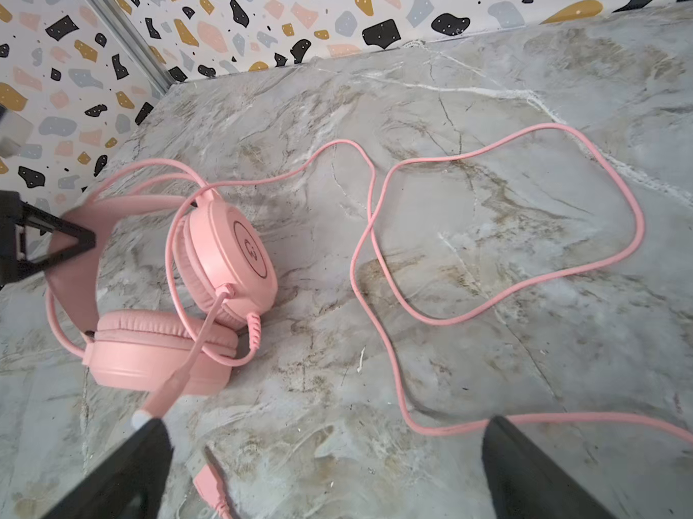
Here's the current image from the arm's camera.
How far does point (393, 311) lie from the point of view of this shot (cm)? ~27.4 centimeters
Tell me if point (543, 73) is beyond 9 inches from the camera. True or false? true
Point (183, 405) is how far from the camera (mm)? ~296 millimeters
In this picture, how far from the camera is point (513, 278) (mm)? ~256 millimeters
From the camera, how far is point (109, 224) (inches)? ~13.1 inches
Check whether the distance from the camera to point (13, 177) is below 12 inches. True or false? false
